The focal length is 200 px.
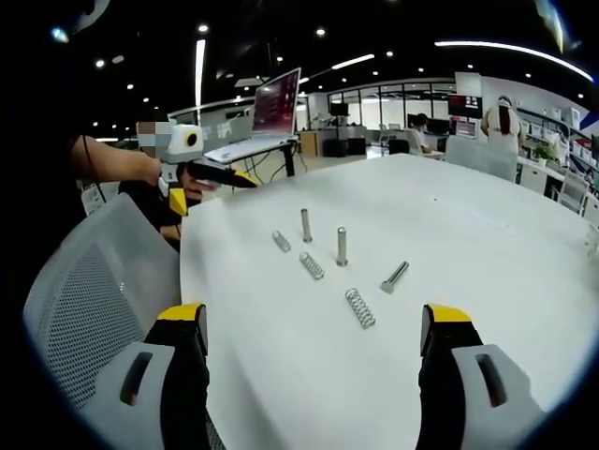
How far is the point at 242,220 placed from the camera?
0.446 metres

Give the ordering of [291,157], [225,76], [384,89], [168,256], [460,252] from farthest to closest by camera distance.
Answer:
[384,89], [225,76], [291,157], [168,256], [460,252]

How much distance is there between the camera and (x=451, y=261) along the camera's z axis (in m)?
0.242

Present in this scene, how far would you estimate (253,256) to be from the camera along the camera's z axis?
0.319m

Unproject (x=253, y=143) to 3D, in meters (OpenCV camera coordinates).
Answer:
(-0.192, -0.270, 0.646)

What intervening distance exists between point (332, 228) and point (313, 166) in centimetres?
408.4

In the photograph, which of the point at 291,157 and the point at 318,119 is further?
the point at 318,119

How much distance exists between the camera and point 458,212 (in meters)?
0.372

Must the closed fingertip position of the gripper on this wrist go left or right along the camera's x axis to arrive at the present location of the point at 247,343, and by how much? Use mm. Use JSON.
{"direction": "left", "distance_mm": 67}

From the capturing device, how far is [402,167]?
2.541 feet

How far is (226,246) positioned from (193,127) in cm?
22.8

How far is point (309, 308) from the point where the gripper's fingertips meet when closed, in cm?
9.8

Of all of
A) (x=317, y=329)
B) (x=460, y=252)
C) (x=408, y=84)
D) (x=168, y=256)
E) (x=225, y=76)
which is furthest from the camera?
(x=408, y=84)

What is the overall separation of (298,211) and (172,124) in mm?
328

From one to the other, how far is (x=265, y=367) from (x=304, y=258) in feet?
0.550

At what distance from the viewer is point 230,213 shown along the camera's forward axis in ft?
1.636

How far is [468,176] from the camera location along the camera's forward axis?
0.629 m

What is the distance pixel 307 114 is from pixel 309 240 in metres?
6.026

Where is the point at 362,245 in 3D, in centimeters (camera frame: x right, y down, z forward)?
(9.1, 4.0, 31.6)

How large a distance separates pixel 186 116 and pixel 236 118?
155.4 cm

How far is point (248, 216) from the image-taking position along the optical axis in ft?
1.533

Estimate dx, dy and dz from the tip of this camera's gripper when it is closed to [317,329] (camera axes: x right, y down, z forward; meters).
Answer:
(0.007, 0.053, 0.062)

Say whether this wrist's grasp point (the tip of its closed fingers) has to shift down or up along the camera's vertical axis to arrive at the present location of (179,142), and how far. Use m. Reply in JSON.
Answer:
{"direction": "up", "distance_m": 0.190}

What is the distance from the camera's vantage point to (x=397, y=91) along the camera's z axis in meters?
4.495

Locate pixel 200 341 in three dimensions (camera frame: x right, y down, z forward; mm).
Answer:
(-69, 78, 97)

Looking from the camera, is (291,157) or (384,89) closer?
(291,157)

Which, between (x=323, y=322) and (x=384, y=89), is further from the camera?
(x=384, y=89)
